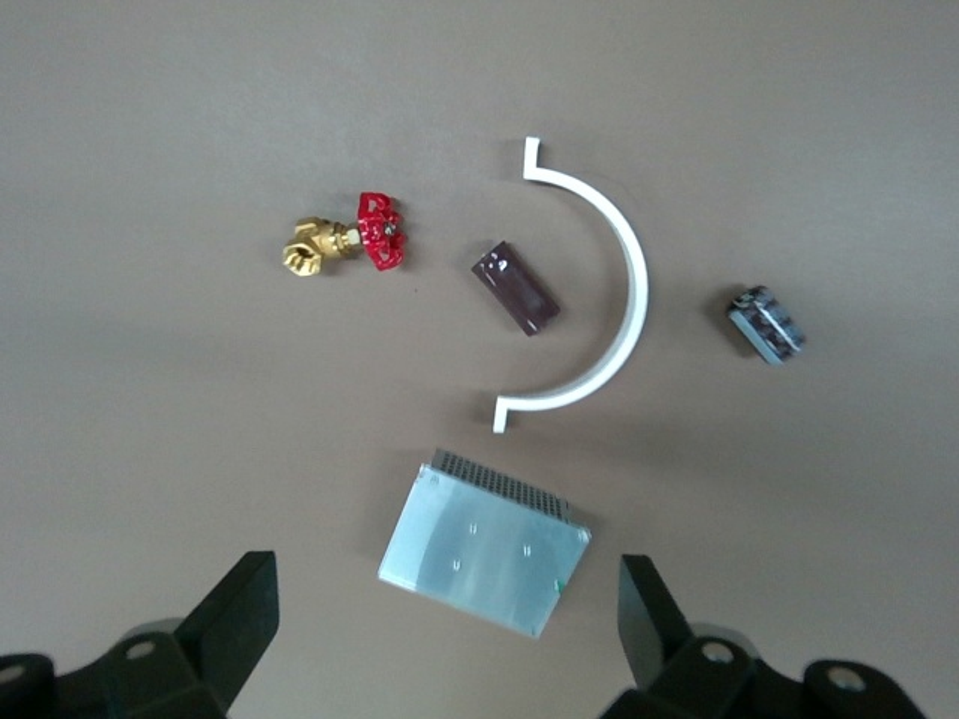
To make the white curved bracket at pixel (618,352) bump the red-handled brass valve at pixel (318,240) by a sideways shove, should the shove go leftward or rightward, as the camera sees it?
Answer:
leftward
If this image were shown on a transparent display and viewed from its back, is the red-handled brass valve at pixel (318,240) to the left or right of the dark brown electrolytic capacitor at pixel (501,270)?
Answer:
right
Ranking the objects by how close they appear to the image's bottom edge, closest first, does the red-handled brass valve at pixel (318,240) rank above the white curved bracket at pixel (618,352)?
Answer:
no
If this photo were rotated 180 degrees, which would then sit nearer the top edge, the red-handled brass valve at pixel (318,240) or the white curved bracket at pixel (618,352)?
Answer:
the white curved bracket
